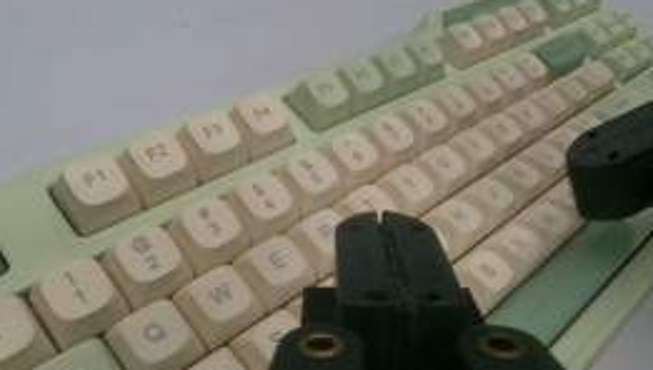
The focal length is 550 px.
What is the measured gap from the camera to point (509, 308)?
0.159 m

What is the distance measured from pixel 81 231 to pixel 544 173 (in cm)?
16.2

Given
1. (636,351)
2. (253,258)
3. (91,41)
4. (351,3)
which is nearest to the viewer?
(253,258)

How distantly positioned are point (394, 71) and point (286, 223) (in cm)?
8.6

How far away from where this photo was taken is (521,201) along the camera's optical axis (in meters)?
0.195

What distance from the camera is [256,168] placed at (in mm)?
175

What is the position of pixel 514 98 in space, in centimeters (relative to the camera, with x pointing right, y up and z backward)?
(8.0, 3.6, -23.5)

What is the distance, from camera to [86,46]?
0.247 metres

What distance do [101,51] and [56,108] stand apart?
4.3cm

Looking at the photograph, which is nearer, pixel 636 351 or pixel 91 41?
pixel 636 351

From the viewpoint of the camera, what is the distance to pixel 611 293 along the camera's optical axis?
0.178m

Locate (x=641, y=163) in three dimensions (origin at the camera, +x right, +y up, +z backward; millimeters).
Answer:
(86, 6, -149)

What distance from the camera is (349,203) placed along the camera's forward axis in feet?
0.555

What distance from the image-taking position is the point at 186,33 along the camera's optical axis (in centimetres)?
26.9

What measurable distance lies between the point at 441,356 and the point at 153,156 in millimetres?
111

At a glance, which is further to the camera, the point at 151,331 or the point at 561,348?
the point at 561,348

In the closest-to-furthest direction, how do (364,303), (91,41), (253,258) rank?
(364,303), (253,258), (91,41)

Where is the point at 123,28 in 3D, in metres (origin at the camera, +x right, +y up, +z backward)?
(-0.096, 0.073, -0.262)

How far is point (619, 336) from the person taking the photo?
195 mm

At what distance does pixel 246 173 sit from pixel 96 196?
46 mm

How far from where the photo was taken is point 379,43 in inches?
11.84

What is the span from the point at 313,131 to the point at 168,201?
0.195 ft

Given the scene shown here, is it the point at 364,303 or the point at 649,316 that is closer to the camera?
the point at 364,303
